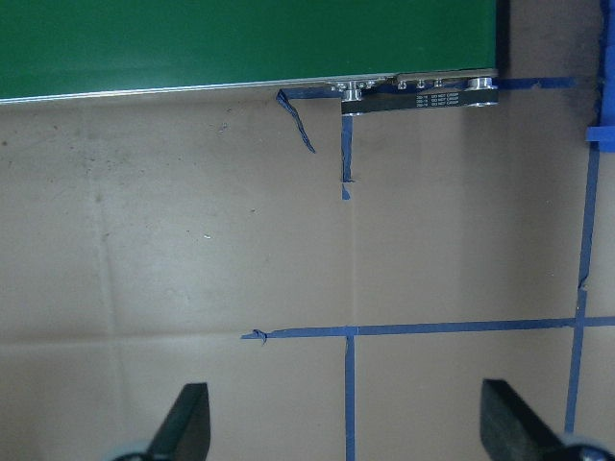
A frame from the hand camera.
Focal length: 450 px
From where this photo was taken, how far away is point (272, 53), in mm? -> about 345 millimeters
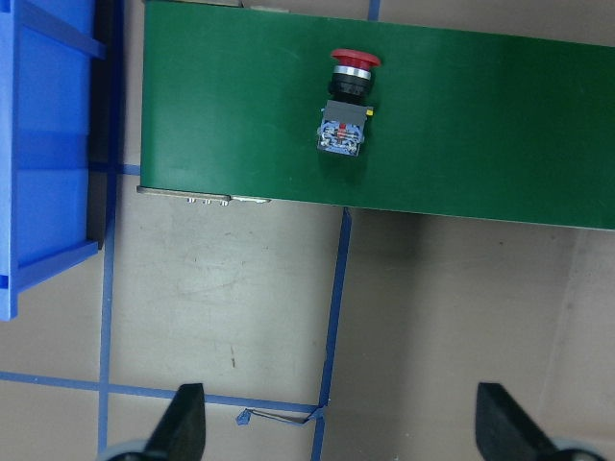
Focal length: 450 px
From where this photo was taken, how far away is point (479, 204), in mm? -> about 380 millimeters
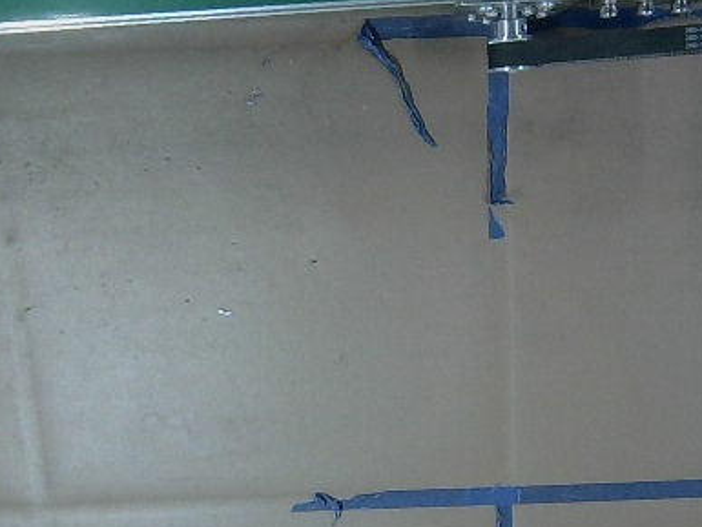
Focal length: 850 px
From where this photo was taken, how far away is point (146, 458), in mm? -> about 456 millimeters
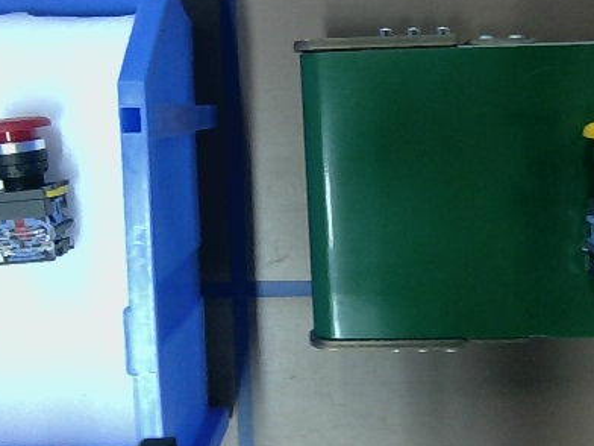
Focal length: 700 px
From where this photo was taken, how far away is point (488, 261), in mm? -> about 357 millimeters
